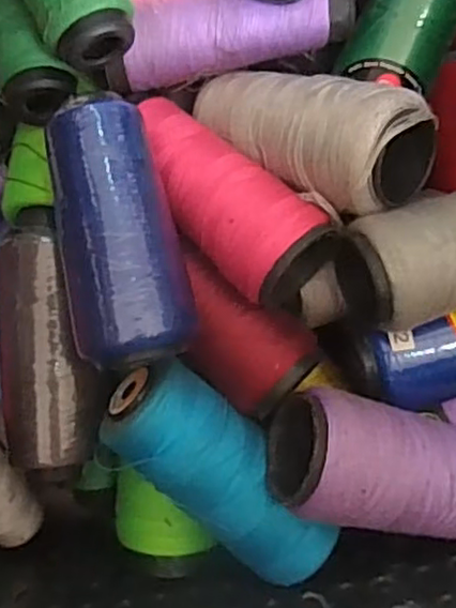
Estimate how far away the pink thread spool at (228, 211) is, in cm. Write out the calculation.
Opposite edges: (142, 101), (341, 317)
True span ≈ 13.4 cm
Span in the image = sqrt((341 - 142)^2 + (317 - 101)^2) = 294 px
Focal length ≈ 690 px
Distance from the camera = focal length * true span / span in the image = 690 * 13.4 / 294 = 31.4 cm
